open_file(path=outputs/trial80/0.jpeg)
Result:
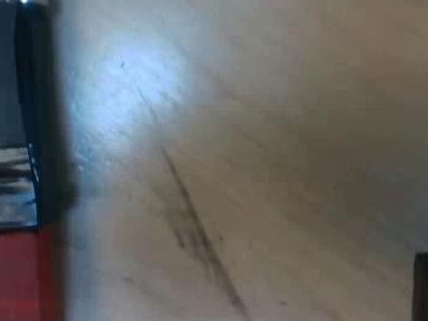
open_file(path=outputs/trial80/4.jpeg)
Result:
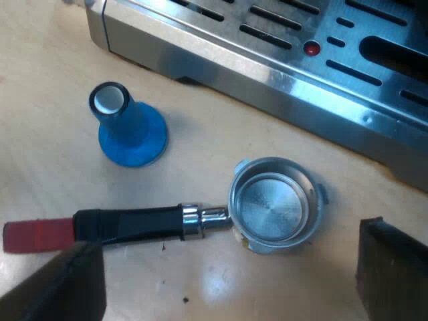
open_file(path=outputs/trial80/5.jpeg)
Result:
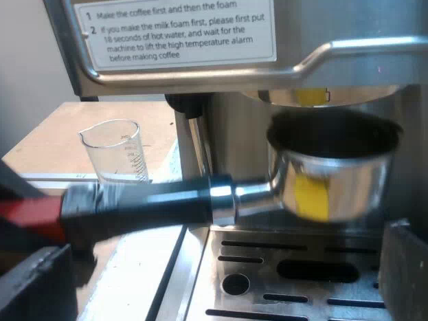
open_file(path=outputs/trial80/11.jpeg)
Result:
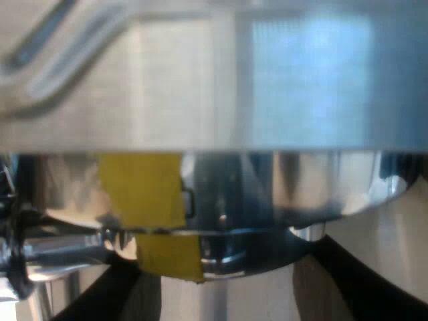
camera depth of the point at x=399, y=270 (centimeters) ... 18
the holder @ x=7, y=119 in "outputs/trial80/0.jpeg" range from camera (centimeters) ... 22
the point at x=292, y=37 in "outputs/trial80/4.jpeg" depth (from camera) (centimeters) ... 26
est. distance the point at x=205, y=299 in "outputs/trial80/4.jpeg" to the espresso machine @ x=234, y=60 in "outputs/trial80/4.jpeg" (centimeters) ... 16
